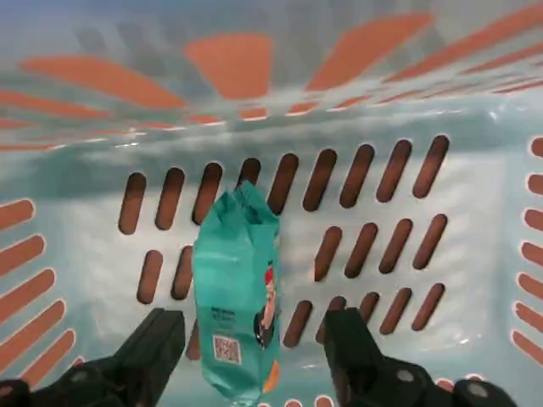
From the camera's point of view, is the surface at x=520, y=359 more than 9 centimeters away? Return JSON. Answer: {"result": true}
what depth is the surface at x=351, y=103 at
(in cm) Return JSON. Answer: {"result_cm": 16.0}
Could you tell me how far apart the potato chips at pixel x=237, y=289 and the light blue basket at pixel x=399, y=203 really are (cm)? Return JSON. Answer: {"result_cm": 10.6}
Determine the distance from the surface at x=204, y=266 to the surface at x=180, y=307. (in cm) Return JSON. Answer: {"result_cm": 6.4}
How much further from the lens than the potato chips at pixel x=237, y=289 is the light blue basket at pixel x=399, y=203 (cm)? Return JSON. Answer: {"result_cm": 3.6}
